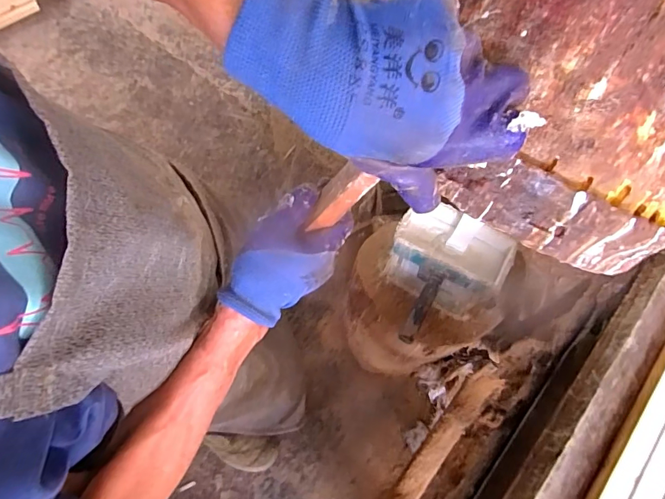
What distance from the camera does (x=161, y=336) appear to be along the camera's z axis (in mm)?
321

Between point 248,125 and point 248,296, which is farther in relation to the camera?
point 248,125

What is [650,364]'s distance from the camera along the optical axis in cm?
38.5

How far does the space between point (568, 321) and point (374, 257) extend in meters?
0.406

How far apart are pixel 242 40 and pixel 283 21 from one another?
0.070ft

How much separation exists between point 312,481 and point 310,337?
1.266 feet

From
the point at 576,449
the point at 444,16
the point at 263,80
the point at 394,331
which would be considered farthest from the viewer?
the point at 394,331

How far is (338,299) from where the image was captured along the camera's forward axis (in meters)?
1.321

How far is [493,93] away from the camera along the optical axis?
0.707 feet

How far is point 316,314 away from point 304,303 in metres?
0.057

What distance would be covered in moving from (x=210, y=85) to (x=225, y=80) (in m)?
0.061

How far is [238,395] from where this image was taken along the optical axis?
1.854ft

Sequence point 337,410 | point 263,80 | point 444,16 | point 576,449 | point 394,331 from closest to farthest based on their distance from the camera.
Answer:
point 444,16, point 263,80, point 576,449, point 394,331, point 337,410

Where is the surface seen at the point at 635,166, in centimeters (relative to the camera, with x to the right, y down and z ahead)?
(19.0, -5.2, 26.3)

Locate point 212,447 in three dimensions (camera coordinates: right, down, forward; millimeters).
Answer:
(-314, 520, 1137)

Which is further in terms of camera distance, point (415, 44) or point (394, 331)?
point (394, 331)

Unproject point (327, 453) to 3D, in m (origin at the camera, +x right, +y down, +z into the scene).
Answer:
(-0.012, 0.556, 1.170)

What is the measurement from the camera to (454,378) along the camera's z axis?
1079mm

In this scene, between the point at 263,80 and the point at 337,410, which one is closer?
the point at 263,80

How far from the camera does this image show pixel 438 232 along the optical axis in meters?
0.760

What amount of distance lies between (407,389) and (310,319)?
355mm

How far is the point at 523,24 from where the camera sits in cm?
25.1

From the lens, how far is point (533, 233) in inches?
10.89
